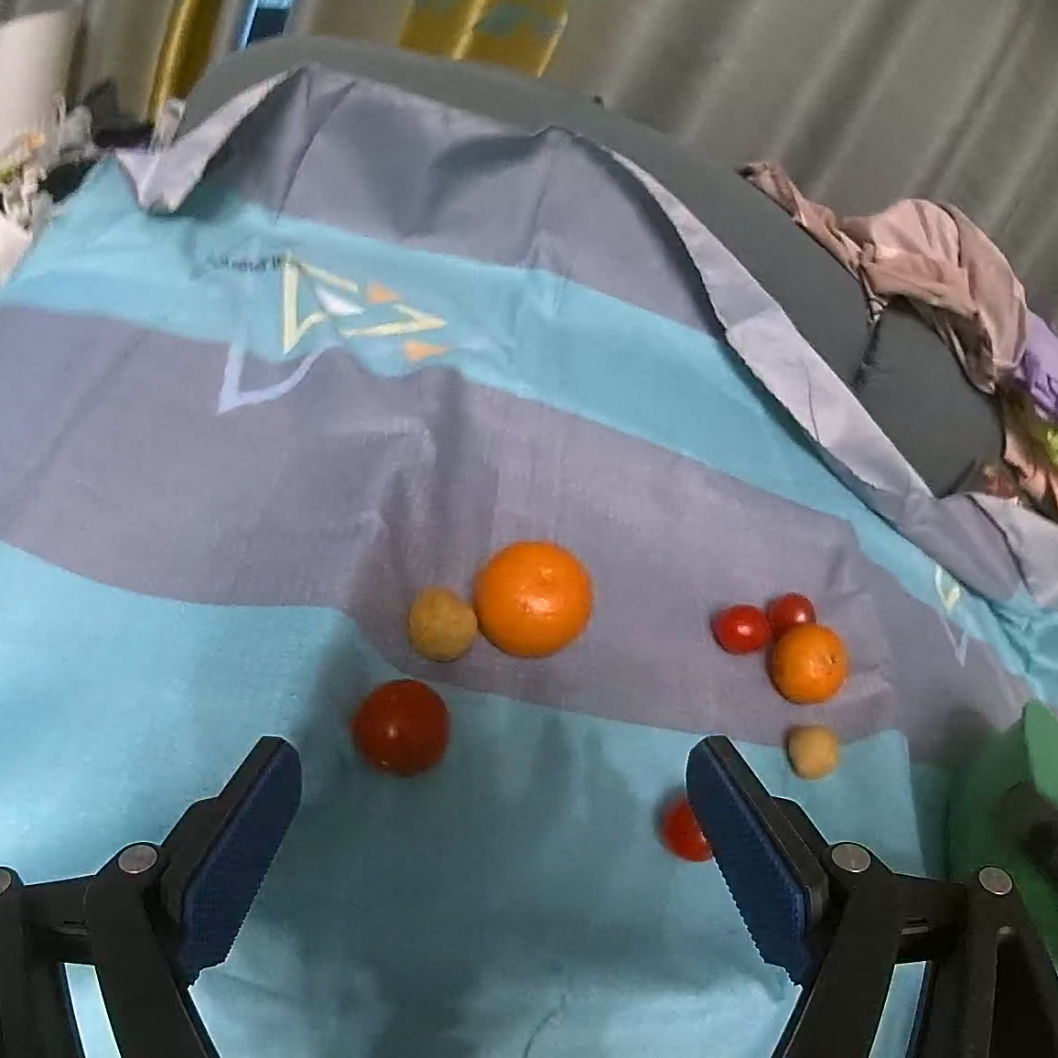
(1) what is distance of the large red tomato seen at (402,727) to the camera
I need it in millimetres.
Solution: 173 millimetres
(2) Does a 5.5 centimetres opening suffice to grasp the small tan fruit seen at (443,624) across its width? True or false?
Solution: True
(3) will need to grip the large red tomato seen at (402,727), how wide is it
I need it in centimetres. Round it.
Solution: 3 centimetres
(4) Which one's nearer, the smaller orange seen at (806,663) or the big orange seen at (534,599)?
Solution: The big orange
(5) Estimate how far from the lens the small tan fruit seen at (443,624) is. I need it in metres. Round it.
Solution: 0.21 metres
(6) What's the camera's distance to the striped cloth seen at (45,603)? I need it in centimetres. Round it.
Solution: 16 centimetres
